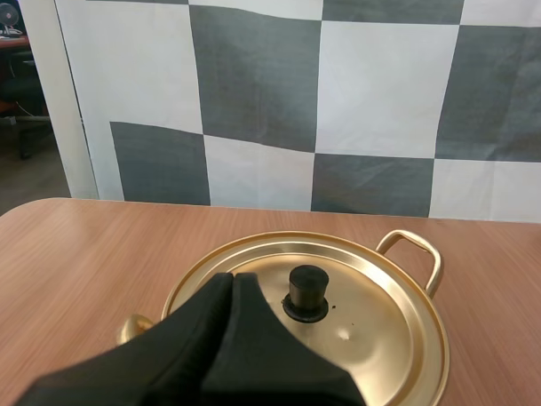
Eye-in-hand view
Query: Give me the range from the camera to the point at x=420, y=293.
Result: 228 millimeters.
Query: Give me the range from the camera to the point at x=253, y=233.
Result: 423 millimeters.
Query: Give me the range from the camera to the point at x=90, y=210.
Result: 451 millimeters.
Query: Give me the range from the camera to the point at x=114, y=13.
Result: 426 millimeters.
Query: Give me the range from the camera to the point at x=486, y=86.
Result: 406 millimeters.
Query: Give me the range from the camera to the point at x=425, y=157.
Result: 438 millimeters.
